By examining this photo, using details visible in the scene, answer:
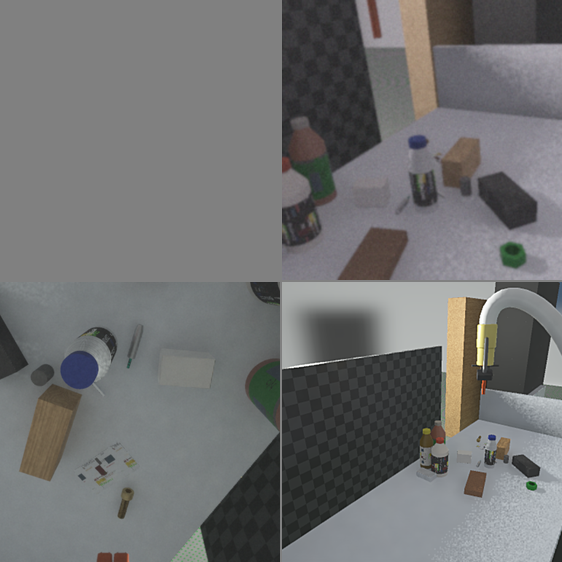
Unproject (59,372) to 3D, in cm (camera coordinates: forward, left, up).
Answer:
(38.5, 10.4, 6.4)

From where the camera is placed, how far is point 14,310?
1.164 ft

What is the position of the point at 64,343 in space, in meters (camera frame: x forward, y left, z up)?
(0.370, 0.093, 0.098)

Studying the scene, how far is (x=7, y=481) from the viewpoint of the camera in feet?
1.499

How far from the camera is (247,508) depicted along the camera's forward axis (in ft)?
2.769

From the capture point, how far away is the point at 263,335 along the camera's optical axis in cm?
36.3

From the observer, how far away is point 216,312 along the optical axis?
0.353 meters

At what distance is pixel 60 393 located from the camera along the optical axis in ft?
1.225

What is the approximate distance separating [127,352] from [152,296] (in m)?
0.071

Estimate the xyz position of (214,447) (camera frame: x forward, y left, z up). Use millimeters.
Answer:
(427, -106, -36)

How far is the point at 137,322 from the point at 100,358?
0.377 ft

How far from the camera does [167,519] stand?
1.583 feet

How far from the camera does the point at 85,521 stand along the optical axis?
48.7 centimetres

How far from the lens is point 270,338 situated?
1.195 ft

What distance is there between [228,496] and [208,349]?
69.4 cm

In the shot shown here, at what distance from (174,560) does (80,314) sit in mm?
1298

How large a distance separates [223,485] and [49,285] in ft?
1.183

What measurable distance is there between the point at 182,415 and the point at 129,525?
210 mm
